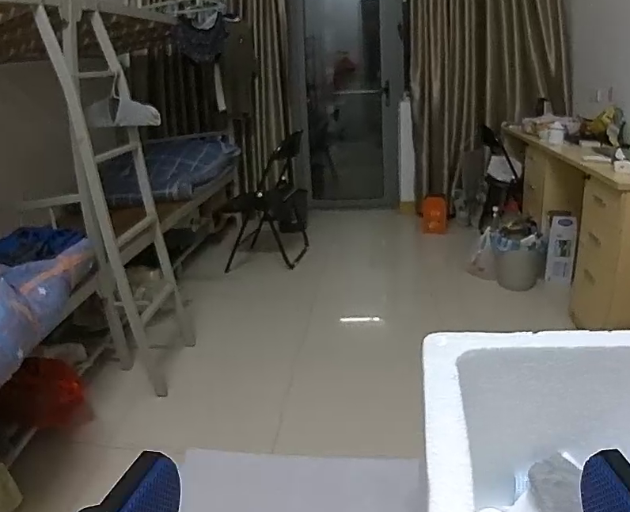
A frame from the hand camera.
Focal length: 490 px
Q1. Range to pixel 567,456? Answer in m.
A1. Approximately 0.270 m.

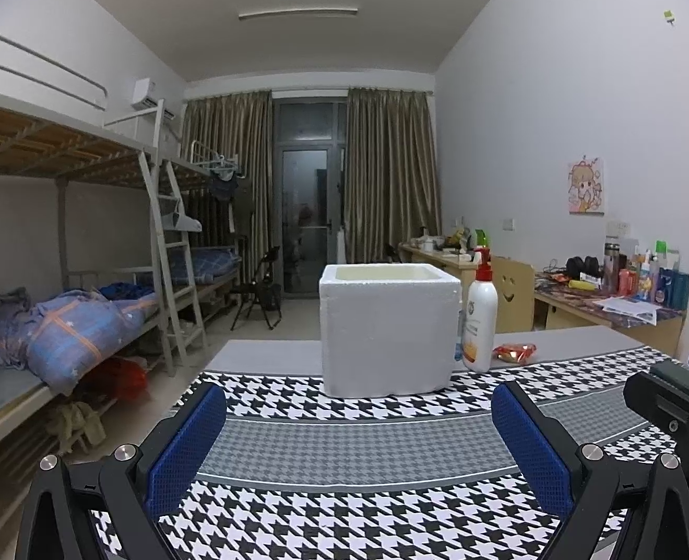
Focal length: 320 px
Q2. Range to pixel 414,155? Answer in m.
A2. Approximately 3.784 m.

